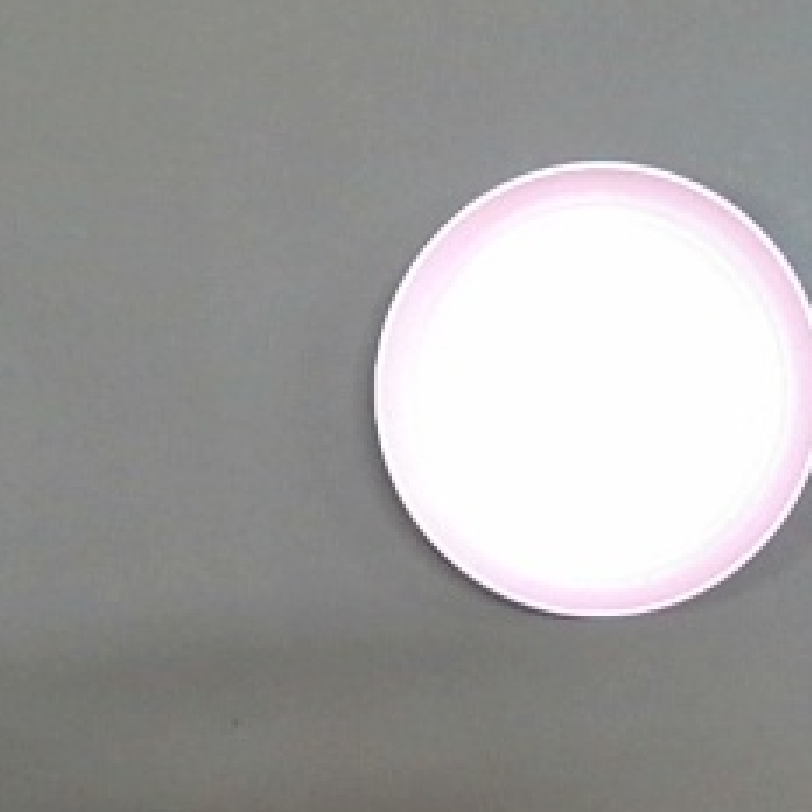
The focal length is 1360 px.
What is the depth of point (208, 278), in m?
0.606
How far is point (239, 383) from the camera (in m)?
0.612
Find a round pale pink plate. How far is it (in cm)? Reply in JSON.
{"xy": [600, 348], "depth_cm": 59.6}
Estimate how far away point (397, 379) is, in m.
0.591
